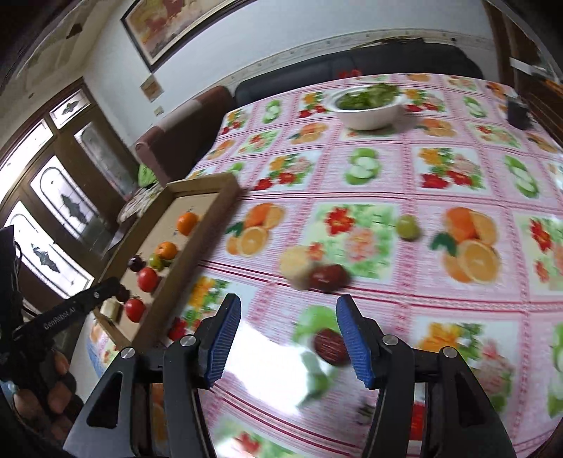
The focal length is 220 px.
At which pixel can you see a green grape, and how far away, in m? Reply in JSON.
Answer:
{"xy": [407, 226], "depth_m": 0.173}

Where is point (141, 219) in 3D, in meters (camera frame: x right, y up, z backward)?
(-0.296, 0.047, -0.369)

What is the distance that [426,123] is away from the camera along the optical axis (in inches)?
11.28

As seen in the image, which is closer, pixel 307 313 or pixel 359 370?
pixel 359 370

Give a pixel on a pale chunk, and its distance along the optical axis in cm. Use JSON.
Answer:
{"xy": [295, 261], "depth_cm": 18.5}

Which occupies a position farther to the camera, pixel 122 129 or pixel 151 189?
pixel 122 129

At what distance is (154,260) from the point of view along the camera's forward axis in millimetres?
276

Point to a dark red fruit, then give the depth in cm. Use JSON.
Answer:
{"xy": [329, 346], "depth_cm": 14.0}

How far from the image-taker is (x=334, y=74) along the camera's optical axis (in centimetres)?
106.9

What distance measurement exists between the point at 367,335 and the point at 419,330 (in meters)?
0.090

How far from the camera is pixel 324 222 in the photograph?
0.774 ft

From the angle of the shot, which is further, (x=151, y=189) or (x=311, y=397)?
(x=151, y=189)

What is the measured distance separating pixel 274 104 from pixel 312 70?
1.032 metres

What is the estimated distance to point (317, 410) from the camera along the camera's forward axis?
0.120m

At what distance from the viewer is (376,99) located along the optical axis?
29.1 cm

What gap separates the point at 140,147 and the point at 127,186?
2.139m

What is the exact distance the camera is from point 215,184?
0.358 m

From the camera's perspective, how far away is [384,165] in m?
0.256

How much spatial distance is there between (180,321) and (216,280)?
0.217 feet

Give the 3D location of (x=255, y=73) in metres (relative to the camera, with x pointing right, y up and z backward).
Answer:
(-0.266, 1.434, -1.412)
